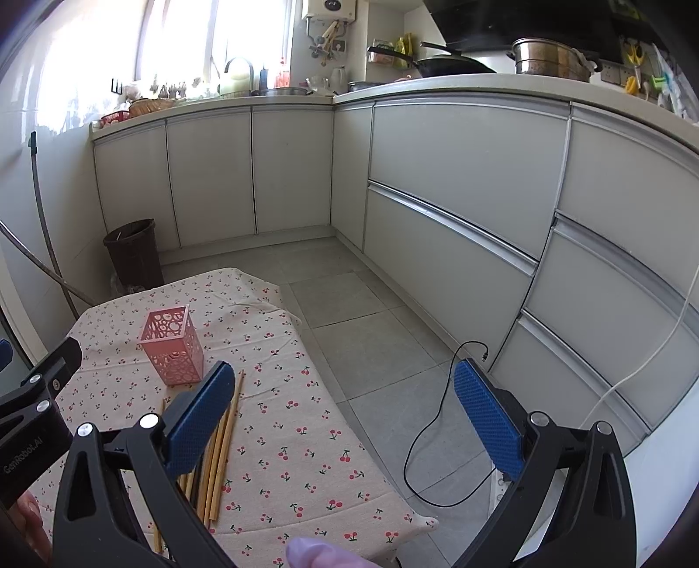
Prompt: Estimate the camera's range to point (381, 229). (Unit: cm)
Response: 98.8

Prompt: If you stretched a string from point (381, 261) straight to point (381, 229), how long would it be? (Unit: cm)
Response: 13.0

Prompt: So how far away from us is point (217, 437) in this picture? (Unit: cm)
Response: 28.3

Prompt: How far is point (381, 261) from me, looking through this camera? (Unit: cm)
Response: 104.4

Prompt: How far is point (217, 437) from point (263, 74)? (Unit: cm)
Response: 182.7

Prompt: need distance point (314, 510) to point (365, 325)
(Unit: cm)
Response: 70.0

